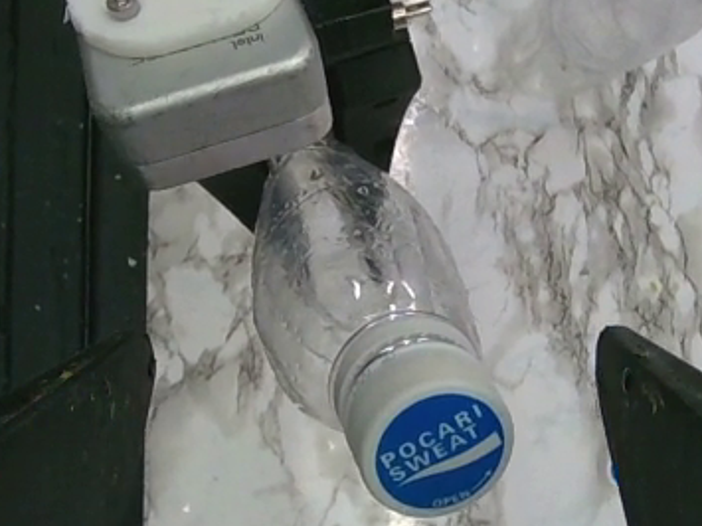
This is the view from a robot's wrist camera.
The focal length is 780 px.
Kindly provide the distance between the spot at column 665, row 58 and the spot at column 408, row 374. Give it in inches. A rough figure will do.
17 in
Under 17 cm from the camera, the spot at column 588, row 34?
no
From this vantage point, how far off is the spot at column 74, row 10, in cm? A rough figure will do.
14 cm
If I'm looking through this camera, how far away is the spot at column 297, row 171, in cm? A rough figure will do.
20 cm
